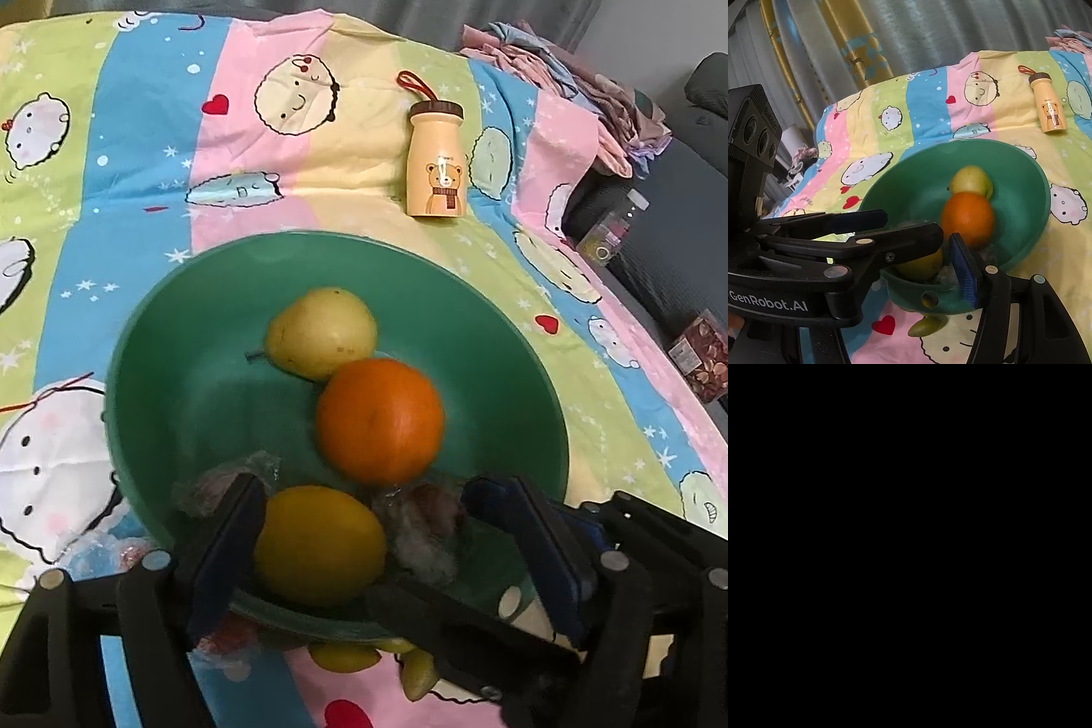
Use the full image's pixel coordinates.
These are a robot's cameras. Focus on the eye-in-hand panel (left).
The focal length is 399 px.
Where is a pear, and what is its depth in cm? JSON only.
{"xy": [322, 330], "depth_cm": 21.3}
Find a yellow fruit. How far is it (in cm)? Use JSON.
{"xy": [319, 544], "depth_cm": 14.0}
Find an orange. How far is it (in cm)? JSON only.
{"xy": [380, 427], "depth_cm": 17.4}
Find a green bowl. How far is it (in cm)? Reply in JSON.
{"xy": [181, 355], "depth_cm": 18.8}
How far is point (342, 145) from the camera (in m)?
0.381
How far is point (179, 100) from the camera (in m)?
0.272
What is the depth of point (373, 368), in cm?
19.0
